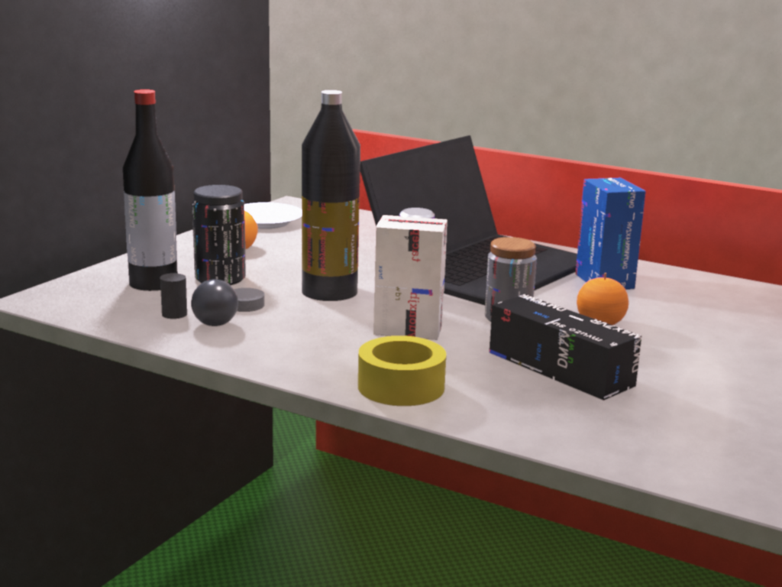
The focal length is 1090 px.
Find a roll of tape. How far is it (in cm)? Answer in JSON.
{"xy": [402, 377], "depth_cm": 131.0}
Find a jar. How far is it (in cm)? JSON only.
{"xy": [219, 234], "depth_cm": 167.7}
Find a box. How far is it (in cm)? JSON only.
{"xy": [565, 345], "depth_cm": 138.2}
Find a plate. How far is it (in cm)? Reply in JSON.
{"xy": [273, 214], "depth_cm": 209.4}
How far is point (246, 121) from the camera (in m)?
2.159
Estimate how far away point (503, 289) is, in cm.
156.0
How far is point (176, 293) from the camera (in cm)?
156.3
